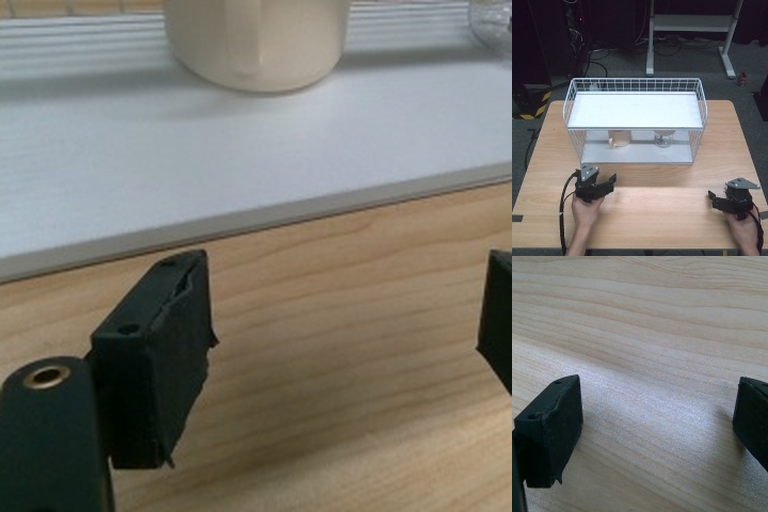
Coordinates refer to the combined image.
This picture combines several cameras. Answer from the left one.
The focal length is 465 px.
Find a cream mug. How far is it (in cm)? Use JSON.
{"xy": [261, 43], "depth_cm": 18.8}
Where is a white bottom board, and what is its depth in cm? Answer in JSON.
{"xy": [171, 161], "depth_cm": 17.7}
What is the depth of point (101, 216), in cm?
15.7
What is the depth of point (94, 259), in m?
0.160
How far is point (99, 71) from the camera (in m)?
0.206
